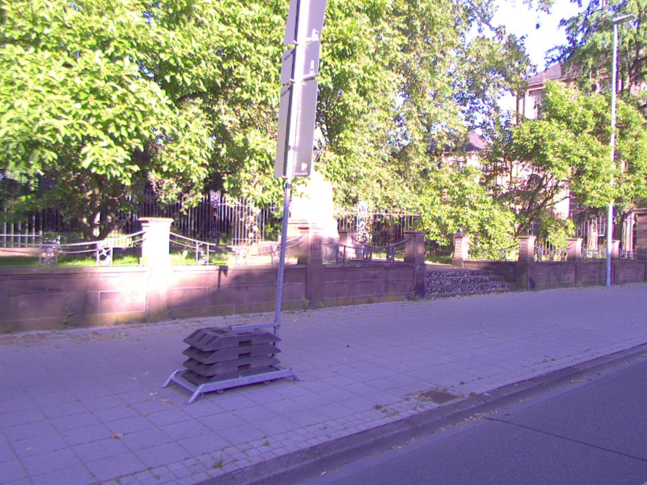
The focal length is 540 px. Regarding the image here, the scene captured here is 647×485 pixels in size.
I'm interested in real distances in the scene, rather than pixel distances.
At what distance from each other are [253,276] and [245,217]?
68.8 feet

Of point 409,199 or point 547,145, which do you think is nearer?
point 547,145

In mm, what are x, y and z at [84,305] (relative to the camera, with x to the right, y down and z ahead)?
(-3244, 831, 7329)

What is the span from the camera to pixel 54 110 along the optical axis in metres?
5.75

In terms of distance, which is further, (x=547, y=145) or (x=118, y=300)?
(x=547, y=145)

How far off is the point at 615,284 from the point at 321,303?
12.1 metres

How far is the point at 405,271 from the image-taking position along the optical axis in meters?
11.5

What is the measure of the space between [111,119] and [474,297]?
8874 mm

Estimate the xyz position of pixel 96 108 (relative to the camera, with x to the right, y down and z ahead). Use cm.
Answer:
(-249, -141, 590)

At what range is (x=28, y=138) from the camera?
5.62 m

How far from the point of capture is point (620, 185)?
18555mm

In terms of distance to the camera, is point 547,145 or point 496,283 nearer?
point 496,283

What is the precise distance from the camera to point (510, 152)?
72.9 feet

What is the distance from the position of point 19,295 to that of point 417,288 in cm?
767

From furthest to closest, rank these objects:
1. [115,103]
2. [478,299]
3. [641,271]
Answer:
[641,271]
[478,299]
[115,103]

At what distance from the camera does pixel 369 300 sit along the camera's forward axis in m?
10.8

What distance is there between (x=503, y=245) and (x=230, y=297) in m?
11.9

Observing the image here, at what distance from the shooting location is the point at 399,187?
117ft

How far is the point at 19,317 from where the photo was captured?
6.81 meters

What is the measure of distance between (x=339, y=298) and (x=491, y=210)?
10.9 m

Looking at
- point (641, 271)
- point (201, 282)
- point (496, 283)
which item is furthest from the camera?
point (641, 271)

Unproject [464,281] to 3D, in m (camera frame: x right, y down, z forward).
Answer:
(3.72, 0.98, 14.06)

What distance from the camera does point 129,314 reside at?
303 inches
